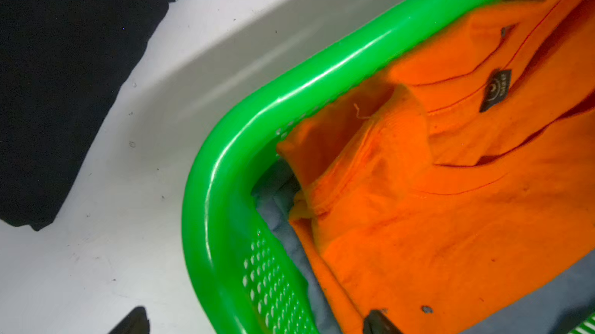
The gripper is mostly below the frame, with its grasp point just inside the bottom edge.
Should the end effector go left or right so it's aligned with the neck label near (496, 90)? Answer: For the neck label near (496, 90), it's right.
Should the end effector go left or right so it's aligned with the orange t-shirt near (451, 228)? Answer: For the orange t-shirt near (451, 228), it's right.
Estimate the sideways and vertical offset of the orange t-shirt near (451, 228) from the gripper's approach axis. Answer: Move 14.1 cm right and 2.9 cm down.
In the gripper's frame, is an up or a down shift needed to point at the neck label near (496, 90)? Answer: It's up in the gripper's frame.
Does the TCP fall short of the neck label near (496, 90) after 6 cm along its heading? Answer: yep
